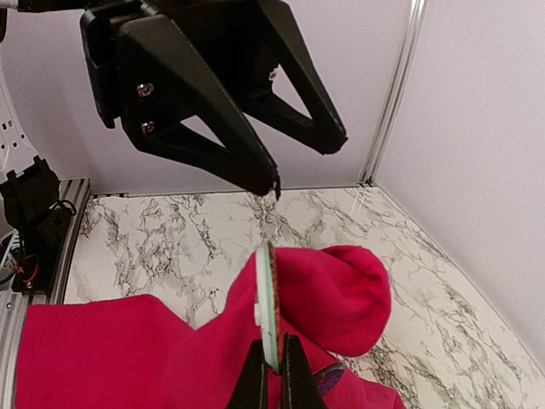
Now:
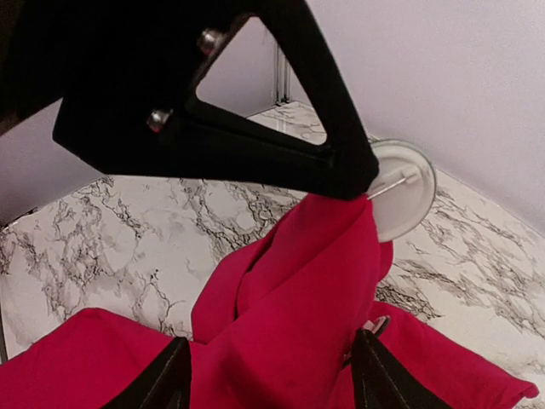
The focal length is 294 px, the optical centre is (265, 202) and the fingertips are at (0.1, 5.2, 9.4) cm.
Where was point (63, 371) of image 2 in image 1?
[109, 333]
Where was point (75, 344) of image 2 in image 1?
[129, 317]
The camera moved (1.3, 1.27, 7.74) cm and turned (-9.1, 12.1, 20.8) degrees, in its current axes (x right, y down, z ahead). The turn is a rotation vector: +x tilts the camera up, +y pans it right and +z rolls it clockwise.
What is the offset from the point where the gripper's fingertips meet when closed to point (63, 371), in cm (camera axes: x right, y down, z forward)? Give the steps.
Match in image 1: (109, 333)
Lens distortion: too large to triangulate
Depth: about 21.1 cm
Right of the camera: about -20.3 cm
Down from the camera: about 17.0 cm
From the fingertips = (right, down, depth) - fingertips = (-20.3, 17.0, 21.1) - (0.1, 5.2, 9.4) = (-20.4, 11.8, 11.7) cm
Between the fingers? no
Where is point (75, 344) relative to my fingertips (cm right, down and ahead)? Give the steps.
Match in image 1: (129, 317)
Lens distortion: too large to triangulate
Depth: about 23.6 cm
Right of the camera: about -19.8 cm
Down from the camera: about 14.8 cm
From the fingertips = (right, down, depth) - fingertips = (-19.8, 14.8, 23.6) - (0.1, 5.2, 9.4) = (-19.9, 9.6, 14.2) cm
Between the fingers? no
